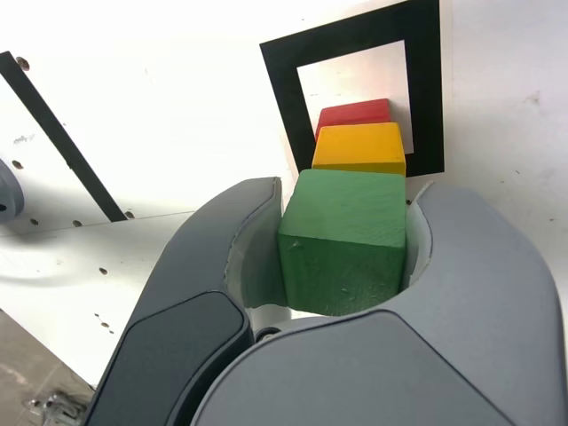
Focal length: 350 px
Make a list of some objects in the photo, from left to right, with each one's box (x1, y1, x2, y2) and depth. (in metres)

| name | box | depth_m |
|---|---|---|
| yellow cube | [312, 122, 406, 176] | 0.157 |
| red cube | [315, 99, 390, 141] | 0.201 |

